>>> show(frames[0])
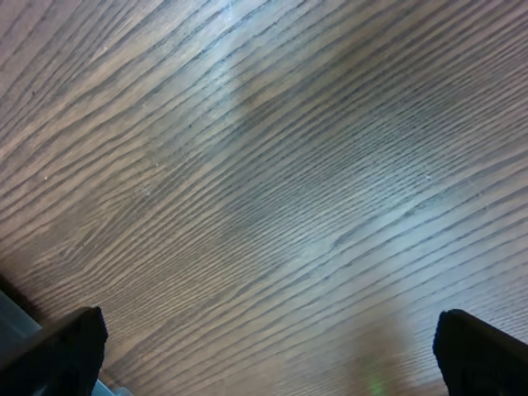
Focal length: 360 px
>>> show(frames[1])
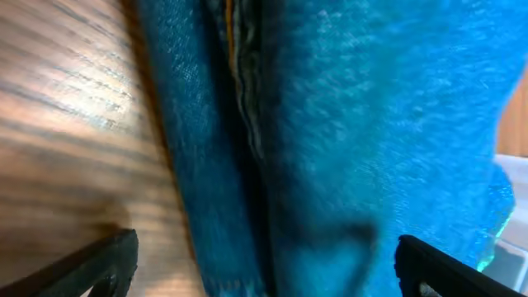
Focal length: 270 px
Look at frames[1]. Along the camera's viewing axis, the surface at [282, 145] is 82 mm out.
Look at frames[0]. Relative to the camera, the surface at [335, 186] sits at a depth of 208 mm.
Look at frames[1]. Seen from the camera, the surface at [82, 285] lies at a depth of 69 mm.
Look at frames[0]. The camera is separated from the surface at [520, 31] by 160 mm.
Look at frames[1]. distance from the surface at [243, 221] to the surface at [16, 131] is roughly 77 mm
